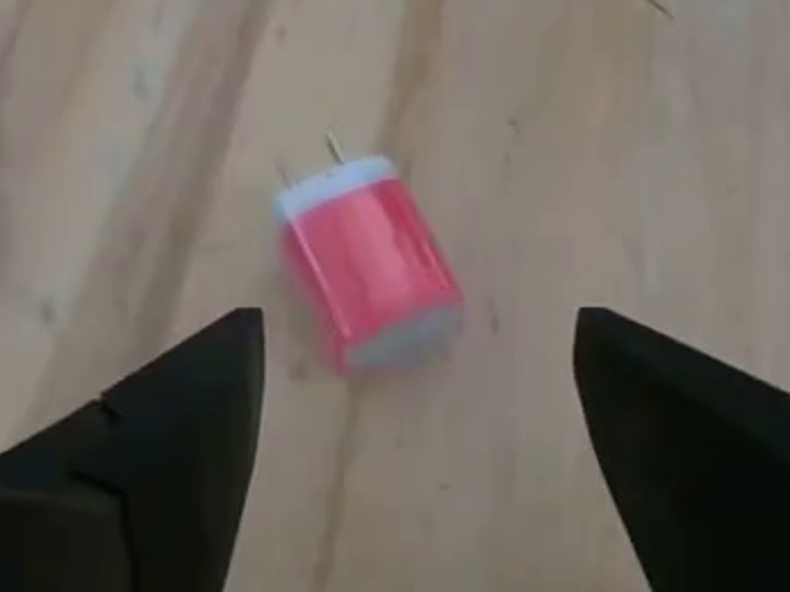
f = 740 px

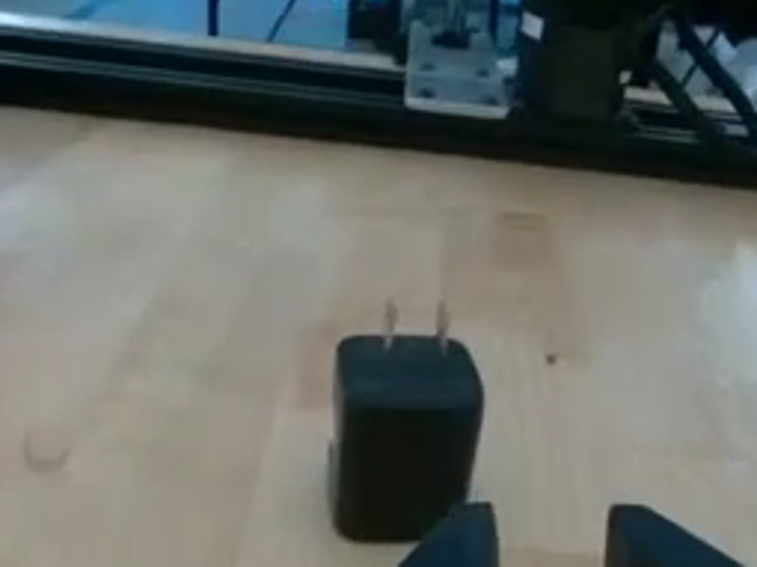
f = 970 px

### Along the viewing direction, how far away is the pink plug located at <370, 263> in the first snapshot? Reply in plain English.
The camera sees the pink plug located at <370, 263> in the first snapshot at a depth of 13.9 cm.

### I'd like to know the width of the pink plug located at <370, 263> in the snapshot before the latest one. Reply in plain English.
A gripper closing on the pink plug located at <370, 263> in the snapshot before the latest one needs an opening of about 2.7 cm.

